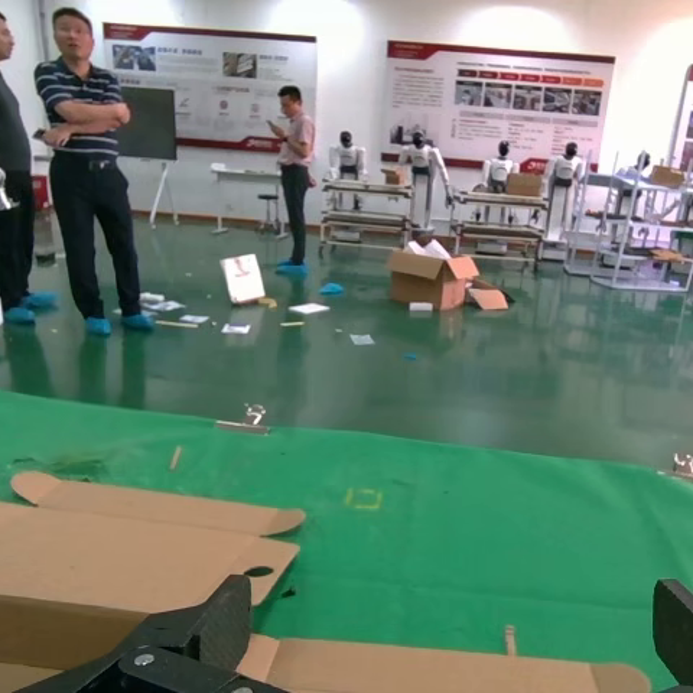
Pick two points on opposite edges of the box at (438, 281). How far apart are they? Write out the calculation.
Physical size ≈ 58.6 cm
Endpoints: (391, 277), (465, 284)
Size in the image = sqrt((465 - 391)^2 + (284 - 277)^2) = 74 px
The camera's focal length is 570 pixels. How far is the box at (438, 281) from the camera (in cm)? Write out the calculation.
Depth = focal length * physical size / size in the image = 570 * 58.6 / 74 = 451.4 cm
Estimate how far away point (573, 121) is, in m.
5.358
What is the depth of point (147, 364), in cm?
302.8
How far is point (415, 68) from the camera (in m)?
5.500
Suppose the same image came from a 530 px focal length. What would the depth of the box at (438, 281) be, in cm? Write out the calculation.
Depth = focal length * physical size / size in the image = 530 * 58.6 / 74 = 419.7 cm
